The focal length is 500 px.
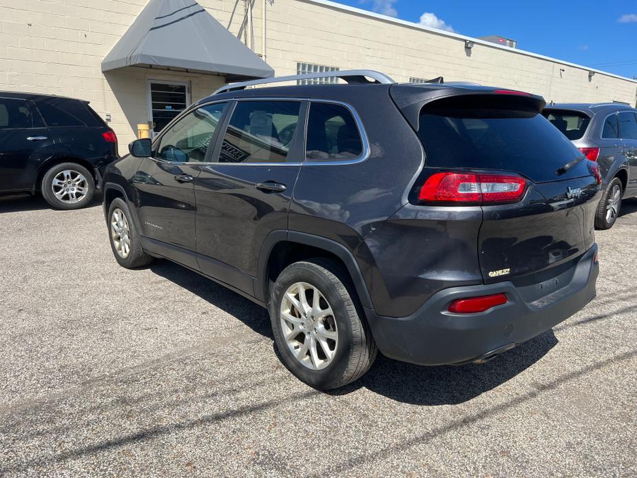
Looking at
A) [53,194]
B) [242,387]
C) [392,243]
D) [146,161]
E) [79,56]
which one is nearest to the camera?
[392,243]

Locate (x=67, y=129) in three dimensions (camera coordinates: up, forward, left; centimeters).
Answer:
(182, 839, 417)

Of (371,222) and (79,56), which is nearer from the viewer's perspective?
(371,222)

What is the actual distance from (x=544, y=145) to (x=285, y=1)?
39.8 ft

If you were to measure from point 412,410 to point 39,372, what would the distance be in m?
2.38

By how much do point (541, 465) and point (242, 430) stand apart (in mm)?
1512

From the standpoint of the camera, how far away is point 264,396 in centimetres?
302

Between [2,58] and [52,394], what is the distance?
9.51m

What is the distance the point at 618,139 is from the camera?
7.11 meters

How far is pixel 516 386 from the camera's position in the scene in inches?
125

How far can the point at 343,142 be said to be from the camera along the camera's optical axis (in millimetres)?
2959

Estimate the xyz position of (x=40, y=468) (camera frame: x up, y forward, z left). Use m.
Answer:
(-1.08, 2.39, 1.31)

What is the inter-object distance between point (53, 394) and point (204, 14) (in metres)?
10.3

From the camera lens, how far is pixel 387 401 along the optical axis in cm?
300

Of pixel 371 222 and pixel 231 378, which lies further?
pixel 231 378

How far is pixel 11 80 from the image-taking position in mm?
10180

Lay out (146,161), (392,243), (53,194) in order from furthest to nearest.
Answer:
(53,194) > (146,161) > (392,243)

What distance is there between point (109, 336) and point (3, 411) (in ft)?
3.35

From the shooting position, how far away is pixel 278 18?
13422mm

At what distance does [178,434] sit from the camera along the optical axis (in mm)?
2645

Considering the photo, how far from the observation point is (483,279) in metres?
2.49

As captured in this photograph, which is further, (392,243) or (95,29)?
(95,29)

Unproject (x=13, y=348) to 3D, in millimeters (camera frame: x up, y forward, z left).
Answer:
(-778, 3596, 2174)
